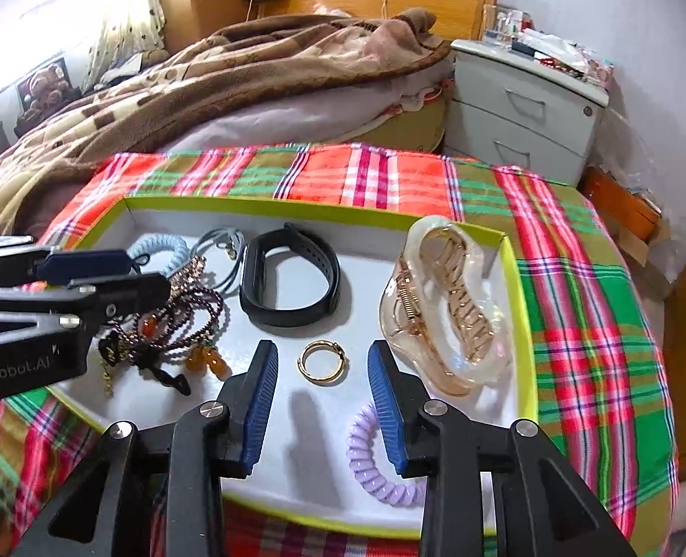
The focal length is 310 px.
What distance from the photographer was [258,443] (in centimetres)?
7.8

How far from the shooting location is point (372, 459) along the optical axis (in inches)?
4.62

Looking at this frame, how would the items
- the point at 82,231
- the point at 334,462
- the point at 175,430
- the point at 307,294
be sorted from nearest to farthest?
1. the point at 175,430
2. the point at 334,462
3. the point at 307,294
4. the point at 82,231

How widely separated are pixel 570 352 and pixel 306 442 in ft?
0.51

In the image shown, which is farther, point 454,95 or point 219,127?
point 454,95

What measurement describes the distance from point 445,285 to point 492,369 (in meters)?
0.04

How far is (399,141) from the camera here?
2.267 feet

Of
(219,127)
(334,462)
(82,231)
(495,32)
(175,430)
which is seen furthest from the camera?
(495,32)

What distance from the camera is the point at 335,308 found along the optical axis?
6.47 inches

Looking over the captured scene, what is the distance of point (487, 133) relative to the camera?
669mm

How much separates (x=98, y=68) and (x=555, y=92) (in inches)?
100.58

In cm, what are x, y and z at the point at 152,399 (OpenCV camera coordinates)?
(-9.6, 6.3, 12.9)

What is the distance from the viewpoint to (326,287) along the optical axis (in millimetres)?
176

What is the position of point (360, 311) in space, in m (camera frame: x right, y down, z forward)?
(0.010, 0.018, 0.166)

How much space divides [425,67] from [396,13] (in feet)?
2.25

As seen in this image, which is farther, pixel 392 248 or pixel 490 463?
pixel 392 248

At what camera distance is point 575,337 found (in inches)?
5.88

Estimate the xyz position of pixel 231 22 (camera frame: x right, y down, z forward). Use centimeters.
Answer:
(-63.4, -154.5, 130.5)

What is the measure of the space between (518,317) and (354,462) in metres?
0.10

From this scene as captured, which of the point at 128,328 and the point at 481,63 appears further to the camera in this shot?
the point at 481,63

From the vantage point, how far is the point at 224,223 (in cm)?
19.5

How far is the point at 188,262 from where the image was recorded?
18.2cm

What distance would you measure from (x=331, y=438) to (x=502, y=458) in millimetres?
78
